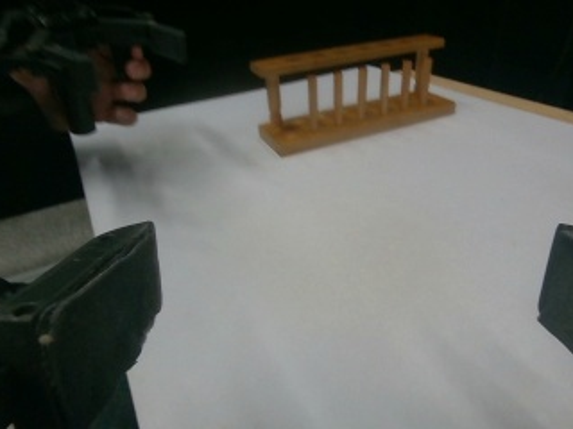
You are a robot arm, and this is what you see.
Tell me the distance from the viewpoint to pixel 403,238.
0.281 m
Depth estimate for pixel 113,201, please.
0.360 m
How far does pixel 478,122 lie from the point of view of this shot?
0.451 m
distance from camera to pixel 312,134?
0.422 m
